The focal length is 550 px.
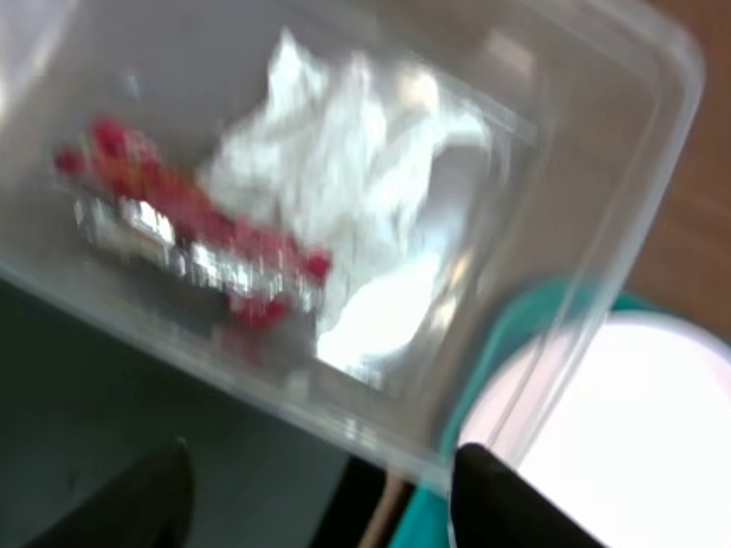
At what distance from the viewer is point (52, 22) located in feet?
0.871

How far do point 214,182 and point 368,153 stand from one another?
79 millimetres

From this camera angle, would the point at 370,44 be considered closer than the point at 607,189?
Yes

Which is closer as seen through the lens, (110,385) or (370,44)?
(110,385)

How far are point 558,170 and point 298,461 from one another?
214 millimetres

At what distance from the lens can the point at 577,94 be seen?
307 millimetres

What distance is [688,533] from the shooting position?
0.313 meters

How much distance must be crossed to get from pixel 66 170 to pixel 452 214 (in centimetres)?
20.3

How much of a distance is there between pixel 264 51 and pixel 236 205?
8.8 centimetres

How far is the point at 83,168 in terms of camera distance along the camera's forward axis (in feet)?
0.871

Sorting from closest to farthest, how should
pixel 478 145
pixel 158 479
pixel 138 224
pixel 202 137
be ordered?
pixel 158 479 → pixel 138 224 → pixel 202 137 → pixel 478 145

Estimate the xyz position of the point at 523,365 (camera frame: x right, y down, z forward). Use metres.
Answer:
(0.080, 0.047, 0.286)

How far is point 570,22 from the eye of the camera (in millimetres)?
220

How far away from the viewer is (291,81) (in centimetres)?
26.7

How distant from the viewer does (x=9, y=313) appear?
261 mm

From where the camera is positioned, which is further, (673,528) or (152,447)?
(673,528)

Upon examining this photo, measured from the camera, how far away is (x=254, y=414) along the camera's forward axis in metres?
0.282

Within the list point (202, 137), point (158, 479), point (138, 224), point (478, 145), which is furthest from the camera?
point (478, 145)

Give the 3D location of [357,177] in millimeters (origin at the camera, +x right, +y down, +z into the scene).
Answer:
(-5, -49, 277)

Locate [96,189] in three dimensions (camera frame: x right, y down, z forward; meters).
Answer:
(-0.135, -0.043, 0.263)

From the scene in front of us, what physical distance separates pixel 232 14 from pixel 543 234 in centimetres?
20.6

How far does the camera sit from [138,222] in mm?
257

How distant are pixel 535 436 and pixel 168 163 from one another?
0.240 m
